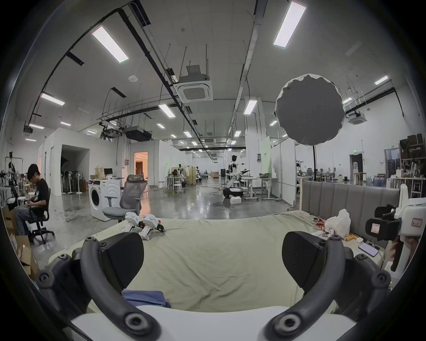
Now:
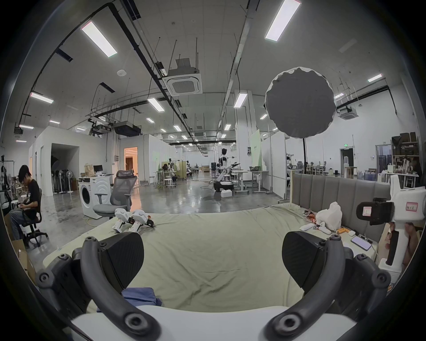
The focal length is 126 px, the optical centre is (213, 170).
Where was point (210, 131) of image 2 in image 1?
[220, 137]
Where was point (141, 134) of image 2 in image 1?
[151, 139]
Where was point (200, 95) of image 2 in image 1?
[211, 101]
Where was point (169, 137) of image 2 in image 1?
[179, 143]
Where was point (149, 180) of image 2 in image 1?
[159, 185]
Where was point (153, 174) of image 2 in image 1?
[163, 179]
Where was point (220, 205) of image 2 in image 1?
[229, 212]
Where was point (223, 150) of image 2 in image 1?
[233, 156]
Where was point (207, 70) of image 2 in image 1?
[217, 76]
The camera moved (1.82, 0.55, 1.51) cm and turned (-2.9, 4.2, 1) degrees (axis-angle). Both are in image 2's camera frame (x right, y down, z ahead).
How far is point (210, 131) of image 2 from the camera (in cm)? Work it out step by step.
In image 1: (220, 137)
Lens distortion: small
Without the rotation = (220, 137) rotated by (2.9, -4.2, -1) degrees = (210, 130)
Disparity in y = 130 - 131 = -1 px, too small to triangulate
Depth by eye: about 807.0 cm
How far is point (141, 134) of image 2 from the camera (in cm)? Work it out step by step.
In image 1: (151, 139)
Lens distortion: too large to triangulate
Depth by eye: about 682.3 cm
